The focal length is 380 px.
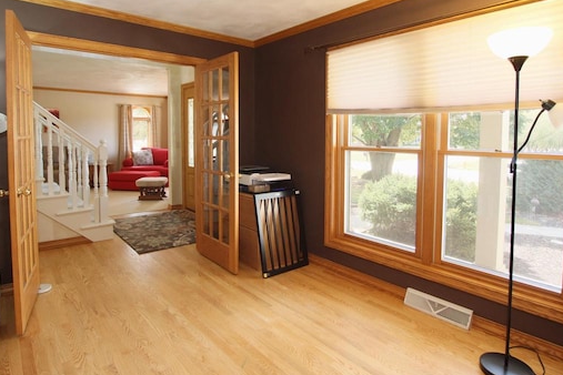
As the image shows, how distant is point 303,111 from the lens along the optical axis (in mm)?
3817

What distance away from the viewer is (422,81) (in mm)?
2785

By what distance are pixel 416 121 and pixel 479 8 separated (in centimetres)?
87

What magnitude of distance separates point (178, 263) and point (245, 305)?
1.19m

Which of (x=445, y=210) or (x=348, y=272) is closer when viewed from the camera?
(x=445, y=210)

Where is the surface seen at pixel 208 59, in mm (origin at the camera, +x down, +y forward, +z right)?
(-1354, 3981, -774)

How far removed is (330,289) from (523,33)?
226cm

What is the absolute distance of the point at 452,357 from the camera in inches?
90.9

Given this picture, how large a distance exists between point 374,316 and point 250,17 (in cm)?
273

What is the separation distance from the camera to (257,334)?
8.32ft

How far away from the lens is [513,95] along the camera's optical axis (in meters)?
2.36

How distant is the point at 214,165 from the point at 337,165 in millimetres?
1191

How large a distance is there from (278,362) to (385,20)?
2573 mm

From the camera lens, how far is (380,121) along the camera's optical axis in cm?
326

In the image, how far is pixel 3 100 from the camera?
287cm

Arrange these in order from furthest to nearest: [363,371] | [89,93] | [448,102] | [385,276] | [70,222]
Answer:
[89,93]
[70,222]
[385,276]
[448,102]
[363,371]

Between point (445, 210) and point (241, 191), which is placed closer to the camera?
point (445, 210)

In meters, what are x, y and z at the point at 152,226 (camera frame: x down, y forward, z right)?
(0.54, 5.30, -1.79)

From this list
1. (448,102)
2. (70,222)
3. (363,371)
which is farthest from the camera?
(70,222)

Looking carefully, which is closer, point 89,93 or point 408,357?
point 408,357

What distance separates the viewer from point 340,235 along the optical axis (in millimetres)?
3687

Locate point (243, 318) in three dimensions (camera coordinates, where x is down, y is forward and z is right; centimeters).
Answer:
(93, 274, -27)

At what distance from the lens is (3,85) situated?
9.39 feet
